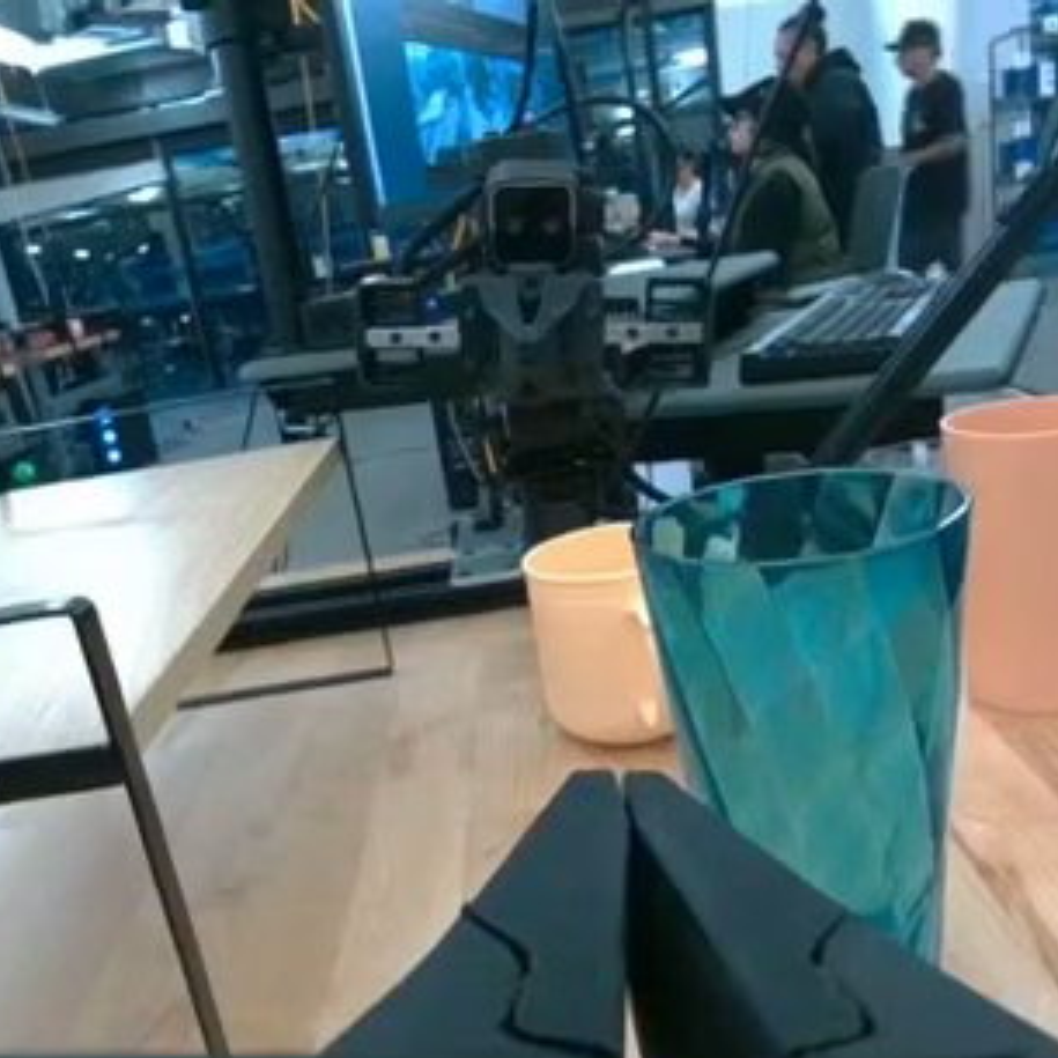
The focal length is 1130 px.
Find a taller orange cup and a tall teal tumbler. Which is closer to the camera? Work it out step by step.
Taller orange cup: pixel (1038, 452), depth ≈ 45.6 cm
Tall teal tumbler: pixel (792, 733), depth ≈ 28.4 cm
Depths: 28.4 < 45.6
Closer to the camera: tall teal tumbler
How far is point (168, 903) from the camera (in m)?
0.275
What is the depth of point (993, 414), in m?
0.517
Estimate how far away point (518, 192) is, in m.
0.567
